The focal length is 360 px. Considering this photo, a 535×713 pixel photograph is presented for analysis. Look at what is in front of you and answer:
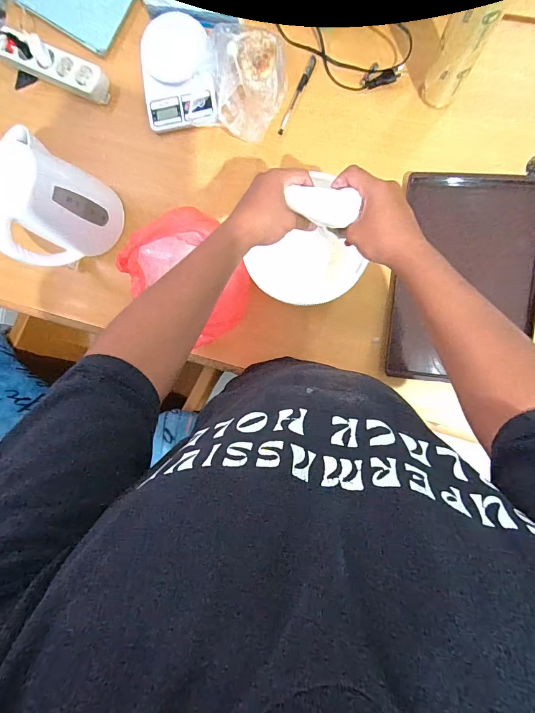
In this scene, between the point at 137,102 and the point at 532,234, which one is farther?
the point at 137,102

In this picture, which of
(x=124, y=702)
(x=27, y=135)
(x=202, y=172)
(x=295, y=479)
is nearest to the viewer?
(x=124, y=702)

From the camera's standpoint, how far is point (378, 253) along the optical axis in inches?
16.31

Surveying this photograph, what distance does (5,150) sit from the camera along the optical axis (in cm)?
54.0

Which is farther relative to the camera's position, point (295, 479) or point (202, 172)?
point (202, 172)

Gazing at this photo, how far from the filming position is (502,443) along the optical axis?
1.048ft

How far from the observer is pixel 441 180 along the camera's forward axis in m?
0.67

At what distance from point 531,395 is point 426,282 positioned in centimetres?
14.5

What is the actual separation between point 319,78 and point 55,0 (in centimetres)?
54.9

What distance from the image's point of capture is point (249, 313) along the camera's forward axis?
2.372 ft

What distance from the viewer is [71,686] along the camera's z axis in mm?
135

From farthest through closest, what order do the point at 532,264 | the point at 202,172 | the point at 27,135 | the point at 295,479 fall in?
the point at 202,172 > the point at 532,264 > the point at 27,135 > the point at 295,479

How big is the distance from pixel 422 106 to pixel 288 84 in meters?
0.25

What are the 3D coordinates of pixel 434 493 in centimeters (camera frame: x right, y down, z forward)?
(10.8, 8.9, 23.2)

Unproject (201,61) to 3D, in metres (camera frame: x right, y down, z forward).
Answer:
(-0.124, -0.557, 0.675)

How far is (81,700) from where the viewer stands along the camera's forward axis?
13.2 cm

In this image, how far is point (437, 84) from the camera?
60.4 centimetres

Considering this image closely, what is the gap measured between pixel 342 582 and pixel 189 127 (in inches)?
31.94

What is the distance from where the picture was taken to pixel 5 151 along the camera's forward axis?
0.54 m

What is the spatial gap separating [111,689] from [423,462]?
22.4 cm

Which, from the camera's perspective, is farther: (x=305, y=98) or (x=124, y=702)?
(x=305, y=98)

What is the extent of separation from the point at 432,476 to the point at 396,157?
633mm

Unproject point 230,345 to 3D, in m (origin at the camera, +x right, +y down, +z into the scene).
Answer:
(-0.075, -0.022, 0.724)
